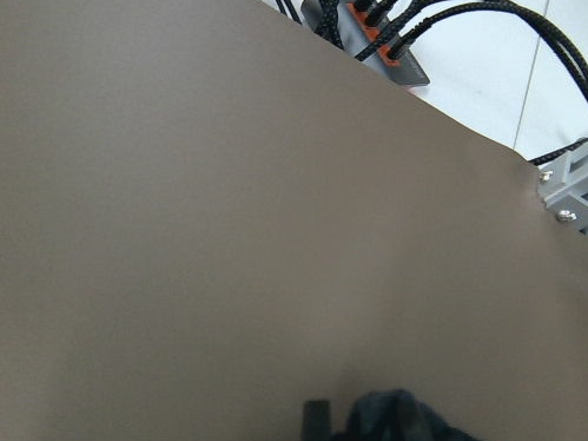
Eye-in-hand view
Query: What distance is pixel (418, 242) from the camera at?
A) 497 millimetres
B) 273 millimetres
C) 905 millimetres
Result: B
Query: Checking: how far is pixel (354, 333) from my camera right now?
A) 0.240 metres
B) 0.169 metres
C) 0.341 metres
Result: A
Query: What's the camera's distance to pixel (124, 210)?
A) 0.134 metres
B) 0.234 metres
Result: B
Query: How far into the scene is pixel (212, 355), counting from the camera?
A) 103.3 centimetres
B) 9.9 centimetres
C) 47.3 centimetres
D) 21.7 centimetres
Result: D
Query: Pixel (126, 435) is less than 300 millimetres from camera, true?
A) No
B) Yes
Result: B
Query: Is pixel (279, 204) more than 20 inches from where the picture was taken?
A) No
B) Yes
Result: A
